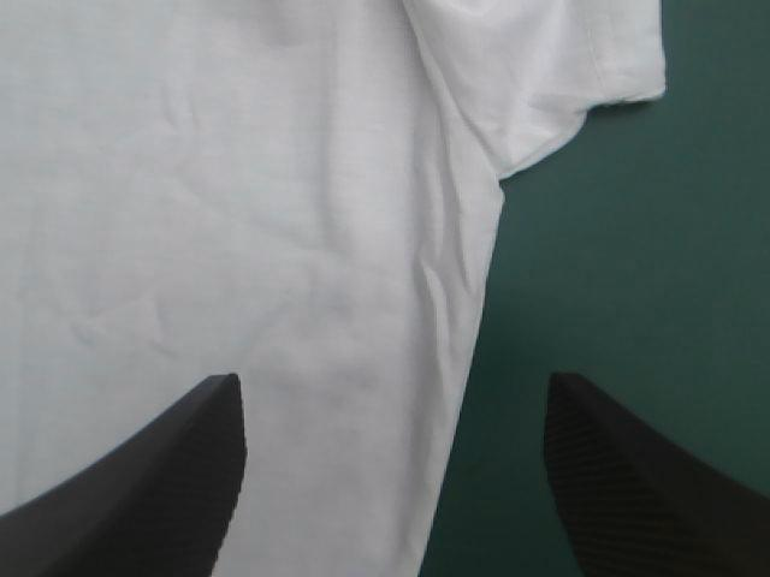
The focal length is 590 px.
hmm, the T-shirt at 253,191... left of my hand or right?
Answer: Left.
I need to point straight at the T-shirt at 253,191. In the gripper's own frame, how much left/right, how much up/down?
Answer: Left: 0.048 m, up: 0.022 m.
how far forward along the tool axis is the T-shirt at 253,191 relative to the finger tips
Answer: 0.101 m.
